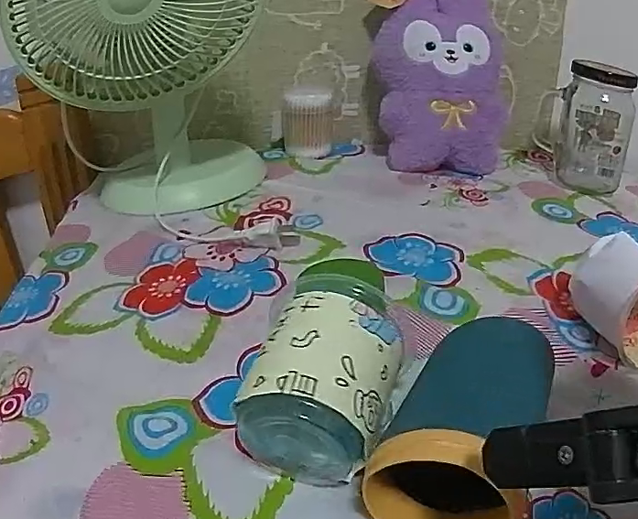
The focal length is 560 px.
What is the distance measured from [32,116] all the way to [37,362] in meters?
0.369

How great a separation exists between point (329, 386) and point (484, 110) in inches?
17.12

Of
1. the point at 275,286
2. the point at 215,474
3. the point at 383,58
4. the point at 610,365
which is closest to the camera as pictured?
the point at 215,474

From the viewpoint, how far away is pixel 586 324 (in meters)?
0.350

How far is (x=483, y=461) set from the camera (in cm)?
15.9

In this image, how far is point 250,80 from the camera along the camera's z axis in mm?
634

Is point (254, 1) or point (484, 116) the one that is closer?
point (254, 1)

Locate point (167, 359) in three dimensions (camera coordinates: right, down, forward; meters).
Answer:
(-0.092, 0.057, 0.329)

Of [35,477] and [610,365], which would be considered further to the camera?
[610,365]

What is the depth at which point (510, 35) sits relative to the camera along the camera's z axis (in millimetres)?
617

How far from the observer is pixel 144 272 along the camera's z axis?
0.425 meters

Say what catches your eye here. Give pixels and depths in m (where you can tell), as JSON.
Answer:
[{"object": "purple plush toy", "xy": [444, 81], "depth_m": 0.546}, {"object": "glass jar", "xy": [595, 124]}, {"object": "cotton swab box", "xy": [305, 119], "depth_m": 0.613}, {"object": "green fan", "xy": [151, 37], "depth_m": 0.406}]

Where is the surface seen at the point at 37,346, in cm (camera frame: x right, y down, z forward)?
(-19.4, 4.8, 34.9)

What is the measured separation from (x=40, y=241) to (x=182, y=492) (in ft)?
1.824

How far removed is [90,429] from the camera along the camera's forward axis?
0.279 m

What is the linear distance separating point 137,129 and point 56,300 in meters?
0.312

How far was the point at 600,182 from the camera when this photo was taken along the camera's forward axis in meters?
0.549

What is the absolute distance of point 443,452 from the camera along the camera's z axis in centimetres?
17.8
